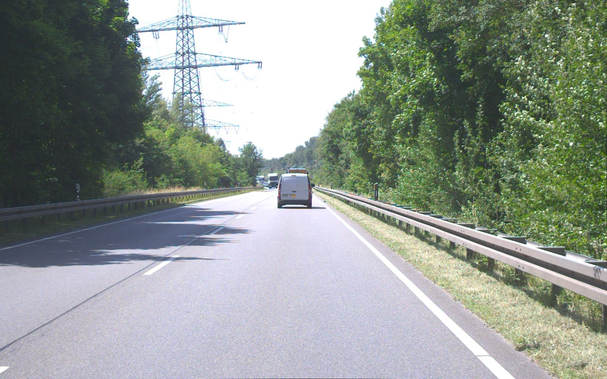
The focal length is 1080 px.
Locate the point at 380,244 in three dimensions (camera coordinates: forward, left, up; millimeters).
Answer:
(24275, -1779, -1304)

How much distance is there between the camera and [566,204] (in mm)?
18092

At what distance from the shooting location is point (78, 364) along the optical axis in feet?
28.9

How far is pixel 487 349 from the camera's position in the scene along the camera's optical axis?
9.62 meters

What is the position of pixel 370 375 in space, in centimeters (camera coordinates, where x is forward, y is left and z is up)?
(833, -53, -145)

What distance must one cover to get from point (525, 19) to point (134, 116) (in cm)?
2510

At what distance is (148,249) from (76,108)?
1956 cm

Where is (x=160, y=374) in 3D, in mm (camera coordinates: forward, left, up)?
(8368, 1086, -1448)

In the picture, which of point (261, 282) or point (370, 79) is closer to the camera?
point (261, 282)

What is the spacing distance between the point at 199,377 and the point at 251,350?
1.34 meters

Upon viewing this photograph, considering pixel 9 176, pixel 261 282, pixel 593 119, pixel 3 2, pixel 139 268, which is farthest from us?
pixel 9 176

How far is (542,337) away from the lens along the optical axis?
9.81m

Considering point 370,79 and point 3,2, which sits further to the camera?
point 370,79

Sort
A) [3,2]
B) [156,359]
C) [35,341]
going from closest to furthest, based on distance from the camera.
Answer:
[156,359]
[35,341]
[3,2]

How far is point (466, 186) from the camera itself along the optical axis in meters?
37.7

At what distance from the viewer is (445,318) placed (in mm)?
11631

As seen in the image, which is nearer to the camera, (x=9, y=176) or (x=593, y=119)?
(x=593, y=119)

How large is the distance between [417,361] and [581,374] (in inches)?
53.7

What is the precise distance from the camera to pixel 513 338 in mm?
10036

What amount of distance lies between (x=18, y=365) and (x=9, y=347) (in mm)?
978

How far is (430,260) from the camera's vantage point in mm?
18814

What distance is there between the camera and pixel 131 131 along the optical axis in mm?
47097

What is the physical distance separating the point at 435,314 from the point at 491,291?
150cm
